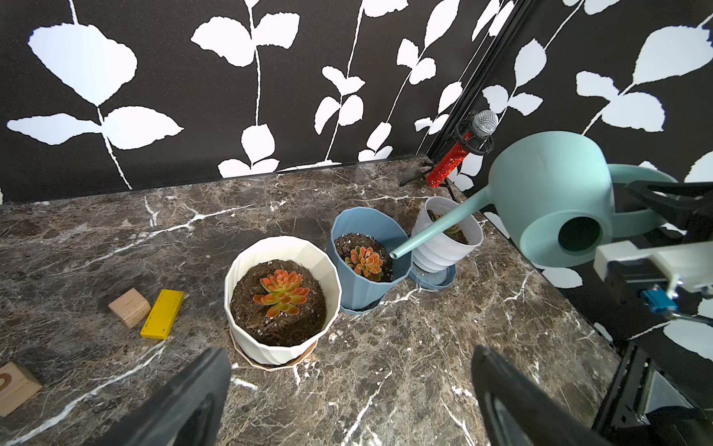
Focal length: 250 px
Q: Left or right: which way must the jaws travel to line up with the mint-green watering can? Answer in a sentence.
A: To center on the mint-green watering can, the arm must translate right.
Q: How far is the small white pot at pixel <273, 248> from the end effector fingertips? Answer in a sentence.
A: Measured from the fingertips, the small white pot at pixel <273, 248> is 27.2 cm away.
Q: how far do the fingers have to go forward to get to the mint-green watering can
Answer in a sentence.
A: In the pointing direction, the distance still to close between the jaws and the mint-green watering can is 22.0 cm.
